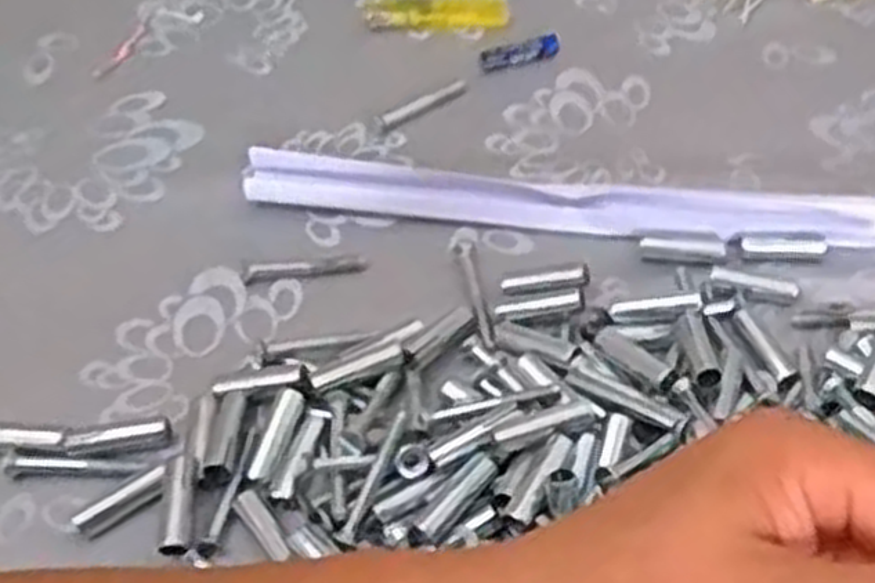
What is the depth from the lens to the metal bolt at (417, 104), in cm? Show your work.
Opposite edges: (376, 130), (468, 81)
Actual span parallel to the image plane ≈ 5.3 cm
Span in pixels = √((468 - 376)² + (130 - 81)²) = 104 px
Focal length ≈ 1110 px
Depth = focal length × actual span / span in pixels = 1110 × 5.3 / 104 = 56.6 cm
